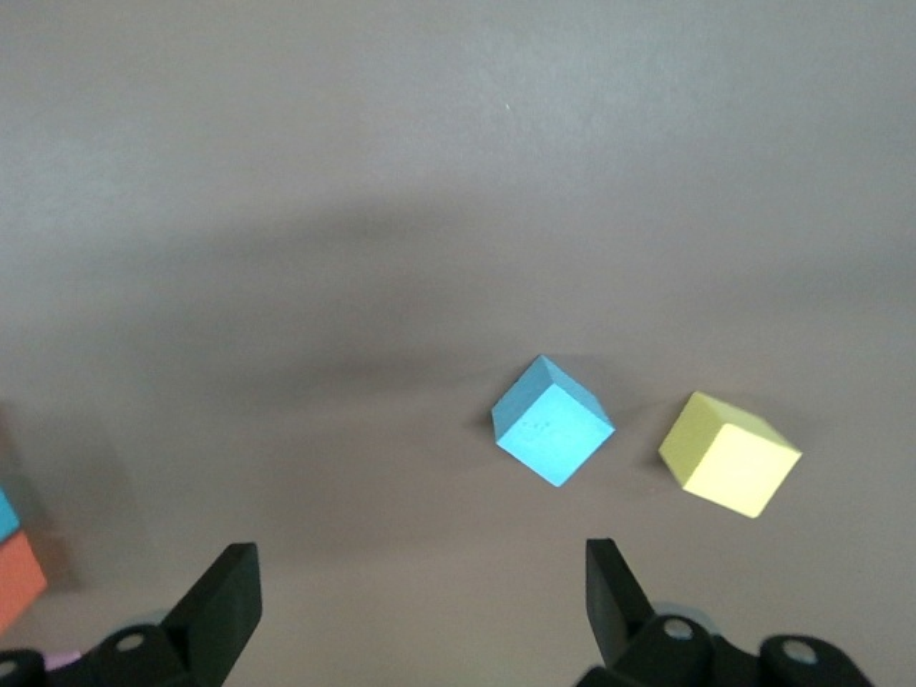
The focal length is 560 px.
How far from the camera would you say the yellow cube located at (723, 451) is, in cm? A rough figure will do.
39 cm
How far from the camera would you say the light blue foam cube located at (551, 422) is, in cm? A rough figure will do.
39 cm
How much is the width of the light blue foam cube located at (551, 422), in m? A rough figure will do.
0.08 m
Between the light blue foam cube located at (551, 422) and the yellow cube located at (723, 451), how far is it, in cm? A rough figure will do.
13 cm
